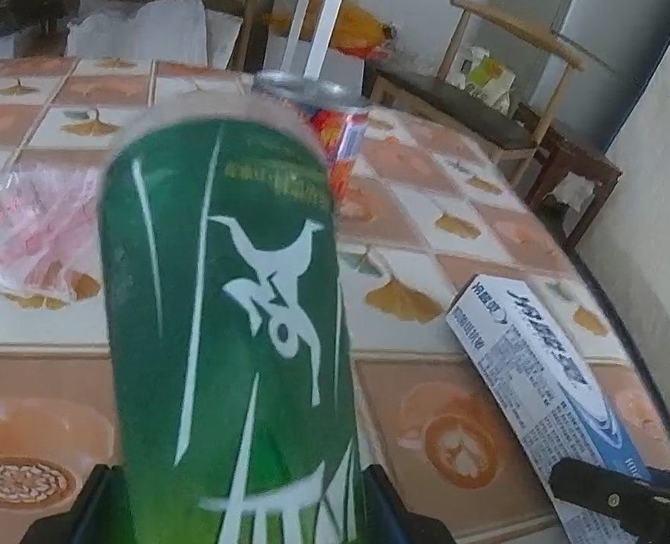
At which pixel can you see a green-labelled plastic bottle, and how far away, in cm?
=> (232, 336), 9.2 cm
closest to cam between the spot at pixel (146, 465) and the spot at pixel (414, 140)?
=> The spot at pixel (146, 465).
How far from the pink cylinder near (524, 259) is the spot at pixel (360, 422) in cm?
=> I can't spot any pink cylinder.
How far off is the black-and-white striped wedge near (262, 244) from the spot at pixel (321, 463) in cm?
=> This photo doesn't show any black-and-white striped wedge.
